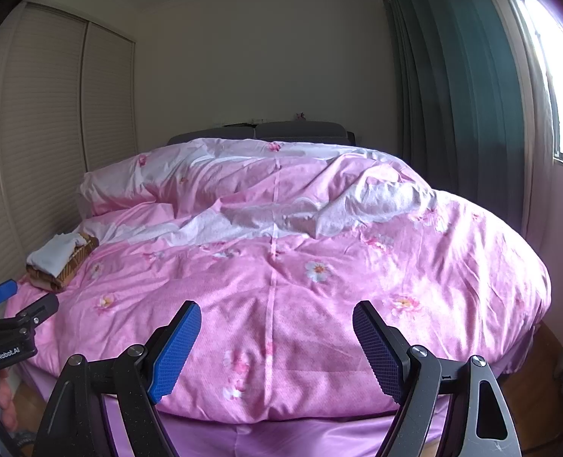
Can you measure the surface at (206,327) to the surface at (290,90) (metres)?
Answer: My estimate is 2.385 metres.
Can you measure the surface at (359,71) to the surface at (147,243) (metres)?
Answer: My estimate is 2.565 metres.
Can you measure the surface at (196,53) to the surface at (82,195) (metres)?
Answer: My estimate is 2.039 metres.
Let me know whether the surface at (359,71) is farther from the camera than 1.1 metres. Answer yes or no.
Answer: yes
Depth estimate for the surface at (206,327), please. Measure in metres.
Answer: Depth: 0.361 metres.
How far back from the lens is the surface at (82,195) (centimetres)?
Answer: Maybe 75.1 centimetres.
